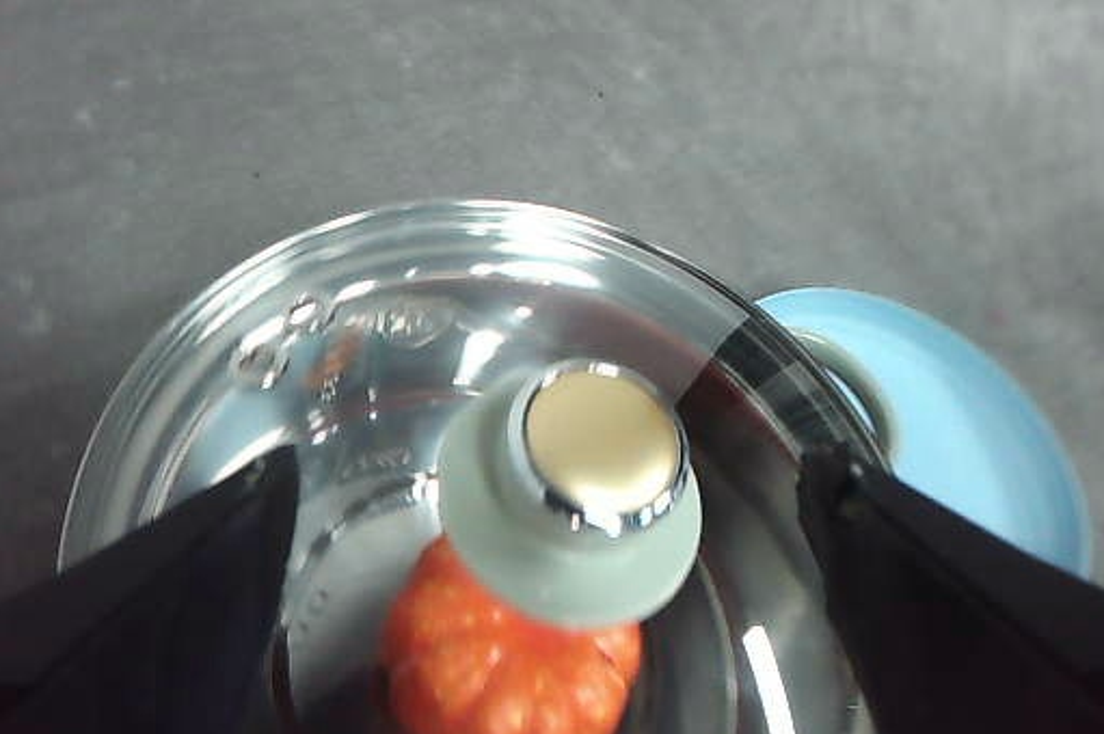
The physical width of the green knob @ <590, 478> comes out to six centimetres.
The orange pumpkin @ <504, 698> and the green knob @ <590, 478> differ in depth, and the closer of them is the green knob.
